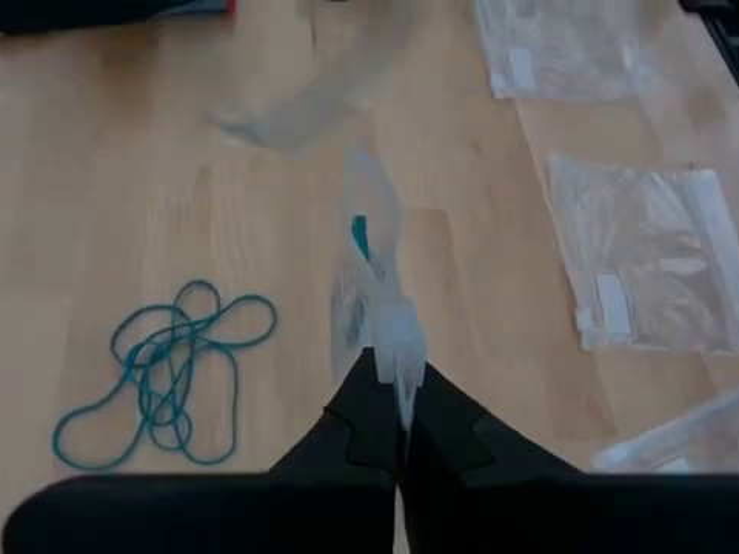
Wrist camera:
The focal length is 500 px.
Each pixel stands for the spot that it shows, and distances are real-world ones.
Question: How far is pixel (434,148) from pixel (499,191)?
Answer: 6.2 centimetres.

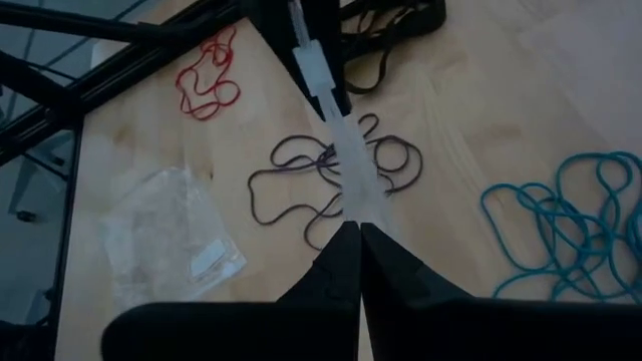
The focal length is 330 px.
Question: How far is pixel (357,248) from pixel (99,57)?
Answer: 70.5 centimetres.

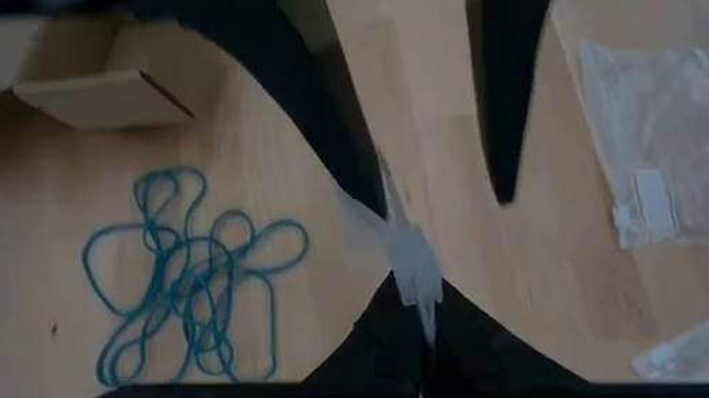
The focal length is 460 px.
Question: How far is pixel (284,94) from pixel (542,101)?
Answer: 28.7 centimetres.

